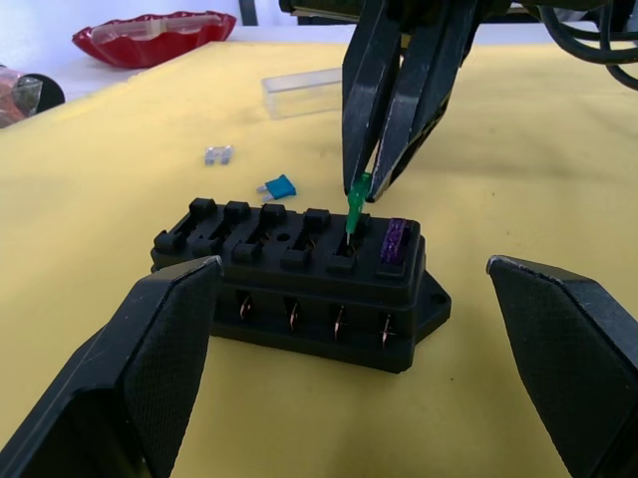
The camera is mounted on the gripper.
Length of the straight line joining point (x=410, y=112) and the teal fuse seen at (x=280, y=185)? Use mm. A rough figure will do. Reply in plain English.
Answer:
The 3D distance between point (x=410, y=112) and the teal fuse seen at (x=280, y=185) comes to 118 mm.
please estimate depth for the teal fuse seen at (x=280, y=185)
Use mm. A rough figure will do. Reply in plain English.
Answer:
Seen from the camera, the teal fuse seen at (x=280, y=185) lies at a depth of 222 mm.
What distance separates the grey fuse seen at (x=217, y=153) from the camera? Use mm. A rough figure will do. Reply in plain English.
Answer:
From the viewpoint of this photo, the grey fuse seen at (x=217, y=153) is 267 mm away.
